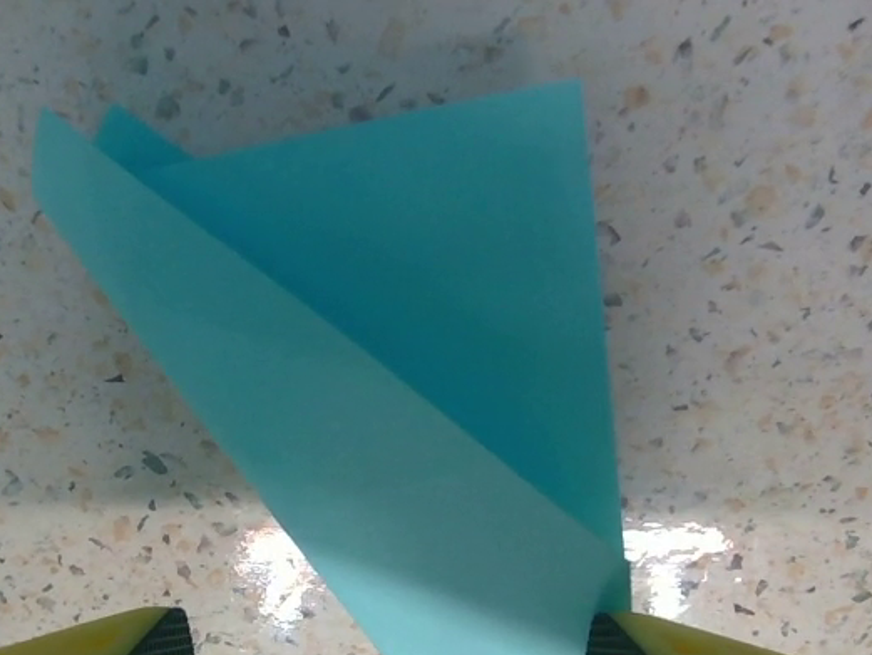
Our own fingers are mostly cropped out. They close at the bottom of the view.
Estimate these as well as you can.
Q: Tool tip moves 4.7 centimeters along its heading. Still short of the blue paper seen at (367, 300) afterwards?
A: Nope.
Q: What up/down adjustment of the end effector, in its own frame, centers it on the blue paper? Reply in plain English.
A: Relative to where the jaws point in the wrist view, the blue paper is 4.0 centimeters up.
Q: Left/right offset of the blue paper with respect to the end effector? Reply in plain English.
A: The side offset from the fingertips to the blue paper works out to 0.4 centimeters left.
